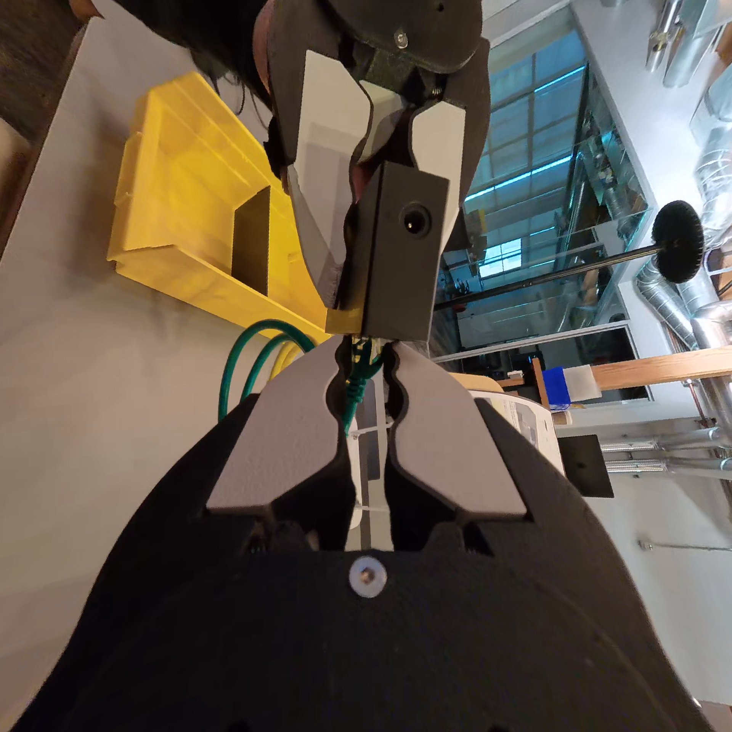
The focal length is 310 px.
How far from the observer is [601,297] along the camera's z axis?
4330 millimetres

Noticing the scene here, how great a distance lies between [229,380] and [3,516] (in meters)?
0.173

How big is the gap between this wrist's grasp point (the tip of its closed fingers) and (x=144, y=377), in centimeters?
28.6

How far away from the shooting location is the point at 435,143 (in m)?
0.133

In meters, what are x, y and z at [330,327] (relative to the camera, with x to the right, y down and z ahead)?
(-0.017, -0.018, 0.146)

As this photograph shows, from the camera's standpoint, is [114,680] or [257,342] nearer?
[114,680]

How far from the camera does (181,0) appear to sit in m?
0.169

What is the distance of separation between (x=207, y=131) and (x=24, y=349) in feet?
1.009

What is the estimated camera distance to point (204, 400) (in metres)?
0.372

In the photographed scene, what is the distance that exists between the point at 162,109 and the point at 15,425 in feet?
1.142

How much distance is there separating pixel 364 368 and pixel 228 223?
44.6 centimetres

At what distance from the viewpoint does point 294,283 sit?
564 millimetres

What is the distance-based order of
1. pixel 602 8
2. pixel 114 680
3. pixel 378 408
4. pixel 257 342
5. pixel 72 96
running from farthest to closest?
pixel 602 8
pixel 378 408
pixel 257 342
pixel 72 96
pixel 114 680

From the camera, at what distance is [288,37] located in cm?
11.2

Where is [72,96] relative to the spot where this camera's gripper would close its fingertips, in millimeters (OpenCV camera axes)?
(-291, -257, 161)

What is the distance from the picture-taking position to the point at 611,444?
3.710 metres

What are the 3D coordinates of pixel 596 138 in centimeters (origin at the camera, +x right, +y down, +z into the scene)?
(317.8, -313.6, 422.8)

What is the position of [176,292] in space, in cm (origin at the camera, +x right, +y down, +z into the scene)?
(-21.2, -8.2, 34.3)

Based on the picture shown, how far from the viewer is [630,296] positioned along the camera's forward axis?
3629 mm

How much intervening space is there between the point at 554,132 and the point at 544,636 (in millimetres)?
6769

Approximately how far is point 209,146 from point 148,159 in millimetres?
105

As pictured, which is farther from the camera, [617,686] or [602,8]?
[602,8]

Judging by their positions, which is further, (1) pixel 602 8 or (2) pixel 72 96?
(1) pixel 602 8

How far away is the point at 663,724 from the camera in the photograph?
3.7 cm

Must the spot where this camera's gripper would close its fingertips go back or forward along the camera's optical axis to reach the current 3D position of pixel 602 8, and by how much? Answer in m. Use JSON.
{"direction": "forward", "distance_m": 3.171}

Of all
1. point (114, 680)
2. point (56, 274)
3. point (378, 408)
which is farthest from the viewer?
point (378, 408)

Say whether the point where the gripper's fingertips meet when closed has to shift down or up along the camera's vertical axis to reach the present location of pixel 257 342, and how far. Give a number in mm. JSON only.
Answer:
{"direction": "up", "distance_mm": 25}
